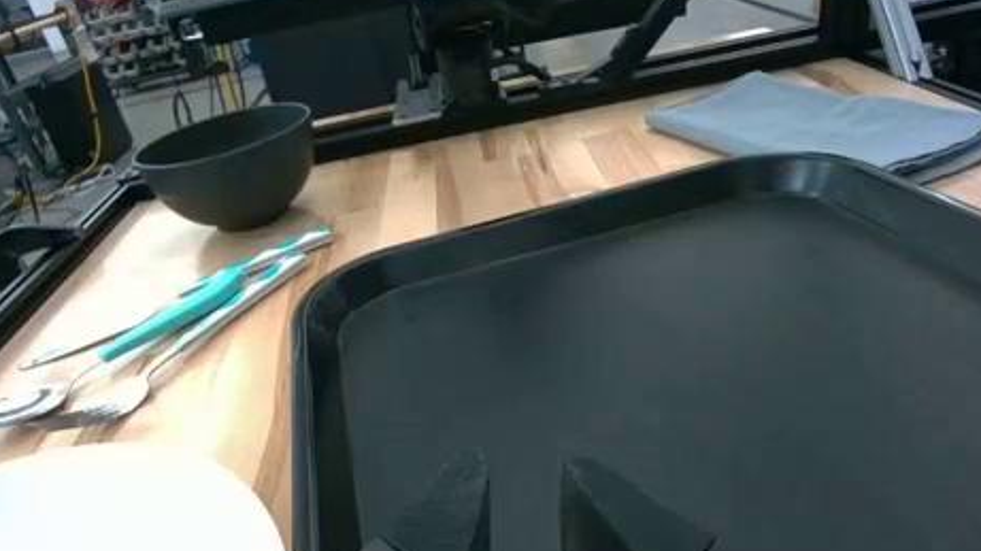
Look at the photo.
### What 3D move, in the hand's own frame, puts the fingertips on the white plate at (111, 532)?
6.8 inches left; 5.0 inches down; 6.8 inches forward.

